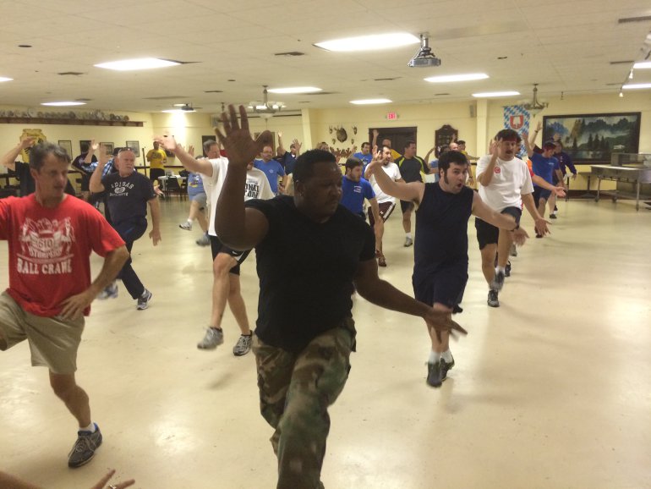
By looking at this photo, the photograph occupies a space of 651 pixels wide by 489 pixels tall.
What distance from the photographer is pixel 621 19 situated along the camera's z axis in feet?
19.1

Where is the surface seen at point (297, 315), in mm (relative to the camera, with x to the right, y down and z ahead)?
(-99, 247, 1830)

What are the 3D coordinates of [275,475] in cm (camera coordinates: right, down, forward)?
(-24, 111, 252)

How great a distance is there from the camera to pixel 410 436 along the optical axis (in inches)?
112

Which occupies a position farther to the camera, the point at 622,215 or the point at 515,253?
the point at 622,215

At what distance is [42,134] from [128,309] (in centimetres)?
1373

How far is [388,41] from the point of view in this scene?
678 centimetres

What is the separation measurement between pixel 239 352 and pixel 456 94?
12.6 m

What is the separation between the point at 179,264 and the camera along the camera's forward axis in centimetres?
730

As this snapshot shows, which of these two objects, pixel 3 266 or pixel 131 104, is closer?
pixel 3 266

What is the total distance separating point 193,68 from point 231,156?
801cm

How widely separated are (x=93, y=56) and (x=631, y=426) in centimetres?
772

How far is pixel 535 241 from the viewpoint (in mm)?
8625

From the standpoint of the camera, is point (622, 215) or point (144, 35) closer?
point (144, 35)

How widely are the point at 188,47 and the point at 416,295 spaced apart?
17.0 feet

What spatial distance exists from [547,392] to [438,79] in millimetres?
9025

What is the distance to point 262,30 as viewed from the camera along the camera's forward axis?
6.07 metres

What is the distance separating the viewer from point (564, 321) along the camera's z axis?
186 inches

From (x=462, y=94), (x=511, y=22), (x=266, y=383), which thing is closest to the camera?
(x=266, y=383)

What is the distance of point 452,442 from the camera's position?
2.79 metres

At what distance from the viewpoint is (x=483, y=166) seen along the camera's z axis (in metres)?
5.18

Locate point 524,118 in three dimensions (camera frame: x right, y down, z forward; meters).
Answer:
(6.30, -4.00, 16.56)

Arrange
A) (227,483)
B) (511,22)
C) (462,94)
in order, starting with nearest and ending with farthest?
1. (227,483)
2. (511,22)
3. (462,94)
